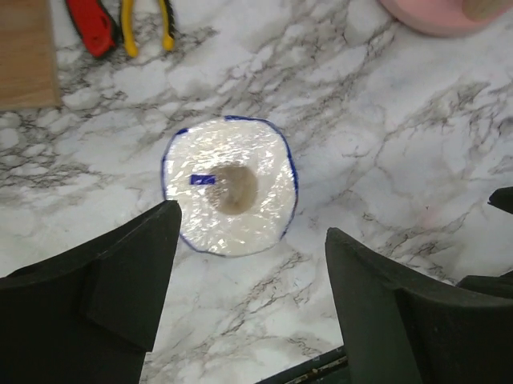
(1) Which direction should the marble be pushed, toward the camera or away from the camera, so it ends up the same distance from the lens as the white roll?
Solution: toward the camera
(2) Drawing a vertical divider line midway between the marble and the white roll, which side of it is the marble on, left or right?
Solution: right
(3) Moving from the white roll to the marble, does the horizontal pixel coordinate increase?
Solution: yes
(4) If a hand at the photo's centre retreats from the wooden board at pixel <29, 84>, does it go left or right?
Solution: right
